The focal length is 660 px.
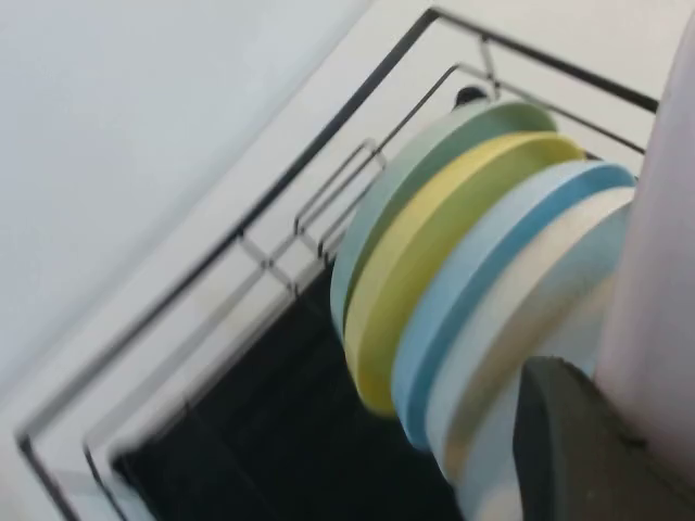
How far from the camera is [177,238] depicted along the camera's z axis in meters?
0.592

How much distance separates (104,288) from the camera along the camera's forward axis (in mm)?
582

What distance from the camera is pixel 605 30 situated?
53.5 centimetres
